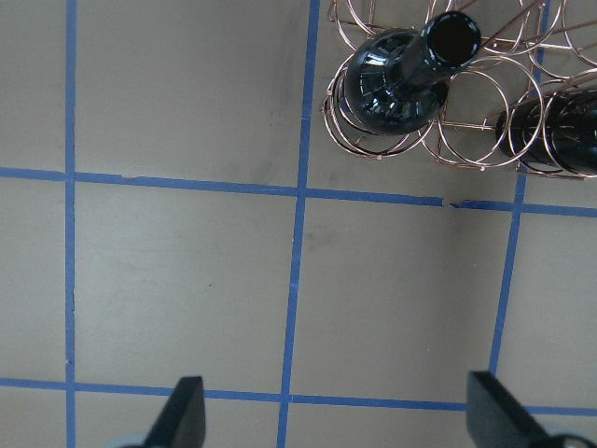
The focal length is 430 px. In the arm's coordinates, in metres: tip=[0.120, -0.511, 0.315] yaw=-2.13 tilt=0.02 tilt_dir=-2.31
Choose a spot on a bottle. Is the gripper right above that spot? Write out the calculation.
Bottle: pixel (398, 74)
Going straight down, the gripper lands at: (307, 249)
Offset right in the image ~ 0.050 m
Offset up in the image ~ 0.137 m
Image right, in the arm's axes = (cos(yaw), sin(yaw)) = (cos(-2.13), sin(-2.13)) = (-0.531, -0.848)
Image up, in the arm's axes = (-sin(yaw), cos(yaw)) = (0.848, -0.531)
Move = offset right * image right + offset up * image up = 0.050 * (-0.531, -0.848) + 0.137 * (0.848, -0.531) = (0.090, -0.115) m
Target = tip + move = (0.120, -0.511) + (0.090, -0.115) = (0.210, -0.626) m
Length of the move = sqrt(0.090**2 + (-0.115)**2) = 0.146 m
Lined up (within 0.02 m)? 0.146 >= 0.02, so no
